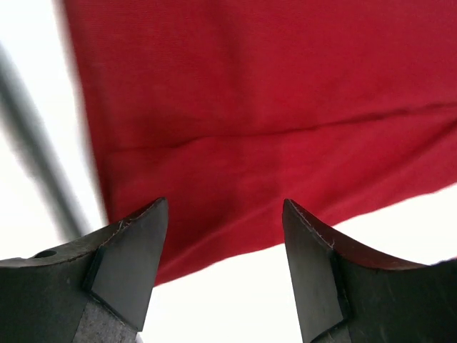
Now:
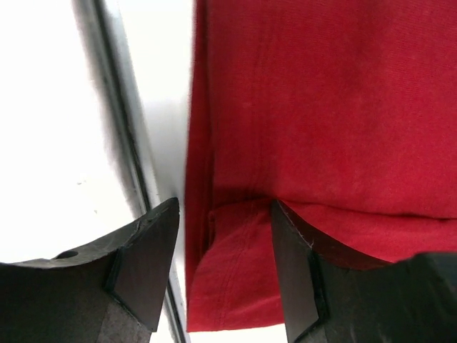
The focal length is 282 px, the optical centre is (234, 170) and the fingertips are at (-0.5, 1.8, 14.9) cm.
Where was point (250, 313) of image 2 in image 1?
[181, 260]
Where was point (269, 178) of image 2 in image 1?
[153, 116]
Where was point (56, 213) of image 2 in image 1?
out of view
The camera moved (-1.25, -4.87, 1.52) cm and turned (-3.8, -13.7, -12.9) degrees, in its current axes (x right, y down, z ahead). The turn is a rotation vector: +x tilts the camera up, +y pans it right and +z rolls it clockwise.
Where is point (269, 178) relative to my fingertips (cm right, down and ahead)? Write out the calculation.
In image 1: (153, 116)
Lens distortion: small
Without the rotation = (153, 116) rotated by (3.8, 13.7, 12.9) degrees = (237, 89)
Disparity in y = 89 − 178 = -89 px
Pixels from centre = 89 − 170 = -81 px
Depth = (focal length × move down − pixels from centre × move ahead) / disparity = (282 × (-4.87) − (-81) × 1.52) / (-89) = (-1373.34 − (-123.12)) / (-89) = -1250.22 / (-89) = 14.0 cm
Right of the camera = (x − centre x) × depth / focal length = (269 − 234) × 14.0 / 282 = 1.7 cm
Down from the camera = (y − centre y) × depth / focal length = (178 − 170) × 14.0 / 282 = 0.4 cm
From the fingertips = (right, down, depth) − fingertips = (1.7, 0.4, 14.0) − (-0.5, 1.8, 14.9) = (2.2, -1.4, -0.9) cm
Between the fingers? maybe
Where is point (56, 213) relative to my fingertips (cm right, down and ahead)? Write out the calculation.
In image 1: out of view, so can't triangulate
Estimated depth ≈ 13.8 cm
Right of the camera = (x − centre x) × depth / focal length = (56 − 234) × 13.8 / 282 = -8.7 cm
Down from the camera = (y − centre y) × depth / focal length = (213 − 170) × 13.8 / 282 = 2.1 cm
From the fingertips = (right, down, depth) − fingertips = (-8.7, 2.1, 13.8) − (-0.5, 1.8, 14.9) = (-8.2, 0.3, -1.1) cm
Between the fingers? no
